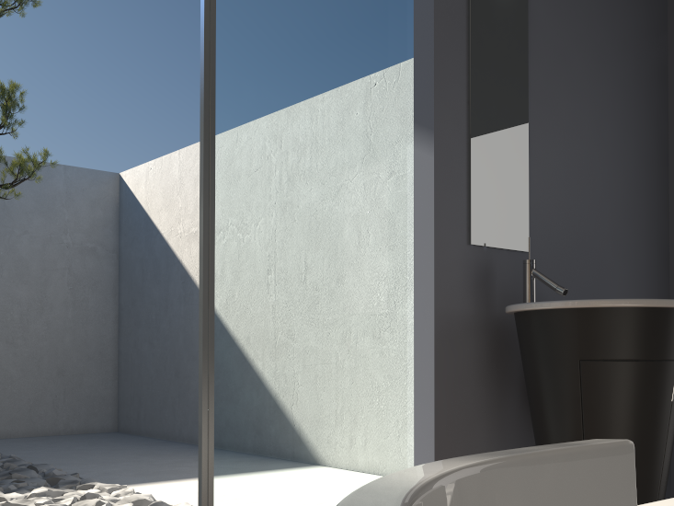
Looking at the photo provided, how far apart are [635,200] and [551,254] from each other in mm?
726

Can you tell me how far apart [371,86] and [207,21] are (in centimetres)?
70

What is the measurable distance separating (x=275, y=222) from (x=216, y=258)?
260mm

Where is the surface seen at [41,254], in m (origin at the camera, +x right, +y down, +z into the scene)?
(-2.96, 0.01, 8.04)

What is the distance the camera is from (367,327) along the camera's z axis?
286 centimetres

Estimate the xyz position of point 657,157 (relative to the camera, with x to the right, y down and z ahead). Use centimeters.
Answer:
(153, -44, 404)

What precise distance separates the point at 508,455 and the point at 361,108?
7.83 feet

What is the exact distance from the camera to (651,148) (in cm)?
400

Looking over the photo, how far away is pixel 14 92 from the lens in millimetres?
4204

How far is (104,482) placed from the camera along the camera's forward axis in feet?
16.2

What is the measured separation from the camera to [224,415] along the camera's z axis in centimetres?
243

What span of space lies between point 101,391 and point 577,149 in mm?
6138

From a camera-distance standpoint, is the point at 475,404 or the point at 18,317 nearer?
the point at 475,404

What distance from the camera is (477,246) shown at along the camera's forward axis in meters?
3.11

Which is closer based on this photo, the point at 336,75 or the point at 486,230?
the point at 336,75

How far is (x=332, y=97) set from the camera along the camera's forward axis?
9.34ft

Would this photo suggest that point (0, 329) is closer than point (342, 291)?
No

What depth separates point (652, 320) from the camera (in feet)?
8.50

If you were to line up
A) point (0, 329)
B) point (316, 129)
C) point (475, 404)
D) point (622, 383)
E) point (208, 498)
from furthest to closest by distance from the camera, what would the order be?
point (0, 329) → point (475, 404) → point (316, 129) → point (622, 383) → point (208, 498)

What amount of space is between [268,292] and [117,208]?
645 centimetres

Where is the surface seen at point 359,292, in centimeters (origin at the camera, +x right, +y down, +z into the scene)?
(8, 14, 285)

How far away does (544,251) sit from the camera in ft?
11.1

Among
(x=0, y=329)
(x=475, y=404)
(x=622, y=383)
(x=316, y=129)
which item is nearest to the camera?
(x=622, y=383)
